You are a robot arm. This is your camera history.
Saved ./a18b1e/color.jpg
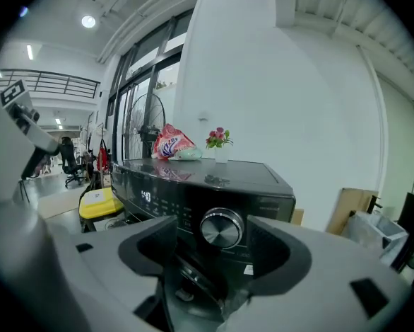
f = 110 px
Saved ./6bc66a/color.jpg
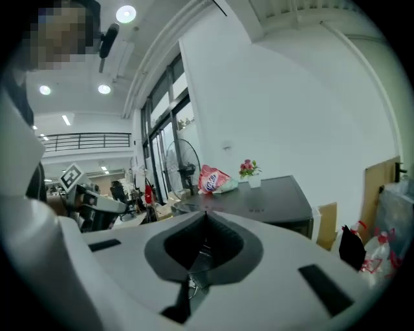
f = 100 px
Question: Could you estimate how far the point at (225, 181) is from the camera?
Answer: 561 mm.

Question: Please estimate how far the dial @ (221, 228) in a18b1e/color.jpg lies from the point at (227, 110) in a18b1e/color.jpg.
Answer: 954 mm.

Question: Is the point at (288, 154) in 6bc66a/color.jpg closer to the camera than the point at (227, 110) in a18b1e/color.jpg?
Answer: Yes.

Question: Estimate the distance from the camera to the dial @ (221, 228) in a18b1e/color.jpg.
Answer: 139 mm.

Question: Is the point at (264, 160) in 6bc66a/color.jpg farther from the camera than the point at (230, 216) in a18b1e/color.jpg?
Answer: Yes.

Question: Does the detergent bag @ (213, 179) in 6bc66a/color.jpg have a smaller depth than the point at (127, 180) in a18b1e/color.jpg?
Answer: No.

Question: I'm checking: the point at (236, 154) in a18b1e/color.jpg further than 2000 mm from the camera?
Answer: No.

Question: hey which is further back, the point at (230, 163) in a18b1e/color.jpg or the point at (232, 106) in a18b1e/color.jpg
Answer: The point at (232, 106) in a18b1e/color.jpg.

